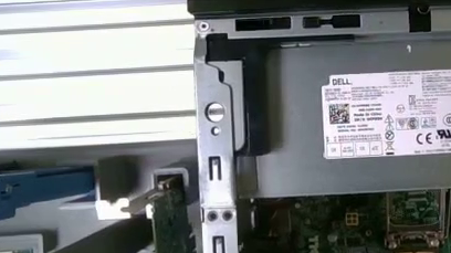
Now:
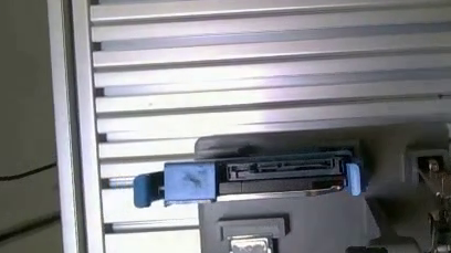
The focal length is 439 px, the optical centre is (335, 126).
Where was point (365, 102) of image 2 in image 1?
[133, 119]
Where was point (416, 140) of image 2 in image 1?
[180, 158]
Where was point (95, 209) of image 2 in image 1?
out of view
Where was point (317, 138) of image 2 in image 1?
[85, 155]
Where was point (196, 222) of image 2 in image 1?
out of view
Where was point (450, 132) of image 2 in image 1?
hidden
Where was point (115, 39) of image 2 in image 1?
out of view
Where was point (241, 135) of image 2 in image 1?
[11, 151]
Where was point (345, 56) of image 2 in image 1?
[113, 74]
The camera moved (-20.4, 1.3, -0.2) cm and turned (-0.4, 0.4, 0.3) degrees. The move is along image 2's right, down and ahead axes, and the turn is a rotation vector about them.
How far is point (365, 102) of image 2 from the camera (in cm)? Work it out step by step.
In image 1: (133, 119)
Lens distortion: small
Corrected for the turn = (133, 119) rotated by (0.4, -0.4, -0.3) degrees = (129, 117)
Shift in x = 129 - 365 = -236 px
Pixels from centre = 129 - 335 = -206 px
Depth = (focal length · move right - pixels from centre · move ahead) / shift = (439 · (-20.4) - (-206) · (-0.2)) / (-236) = (-8955.6 - 41.2) / (-236) = -8996.8 / (-236) = 38.1 cm
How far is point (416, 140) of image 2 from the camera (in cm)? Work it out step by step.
In image 1: (180, 158)
Lens distortion: small
Corrected for the turn = (180, 158) rotated by (0.4, -0.4, -0.3) degrees = (177, 156)
Shift in x = 177 - 416 = -239 px
Pixels from centre = 177 - 335 = -158 px
Depth = (focal length · move right - pixels from centre · move ahead) / shift = (439 · (-20.4) - (-158) · (-0.2)) / (-239) = (-8955.6 - 31.6) / (-239) = -8987.2 / (-239) = 37.6 cm
